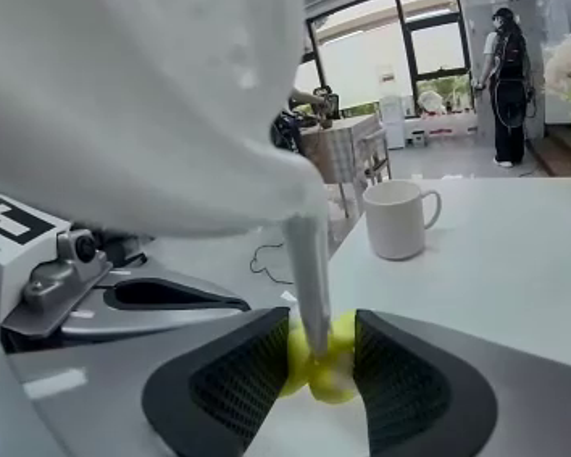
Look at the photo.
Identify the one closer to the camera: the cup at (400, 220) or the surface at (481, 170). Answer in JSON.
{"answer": "cup at (400, 220)"}

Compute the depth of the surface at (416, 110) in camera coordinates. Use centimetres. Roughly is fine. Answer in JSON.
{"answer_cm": 318}

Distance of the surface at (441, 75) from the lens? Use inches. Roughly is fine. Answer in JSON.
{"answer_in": 109}

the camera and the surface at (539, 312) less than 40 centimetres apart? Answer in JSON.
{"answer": true}

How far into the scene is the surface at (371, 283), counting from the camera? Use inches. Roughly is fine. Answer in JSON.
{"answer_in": 12}

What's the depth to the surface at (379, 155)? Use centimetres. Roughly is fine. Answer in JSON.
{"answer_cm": 176}

